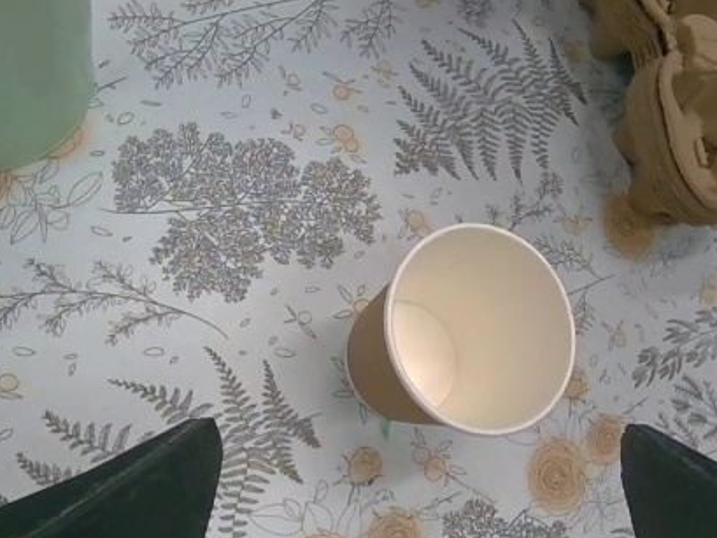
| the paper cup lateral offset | 2.1 cm to the right |
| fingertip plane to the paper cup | 15.6 cm |
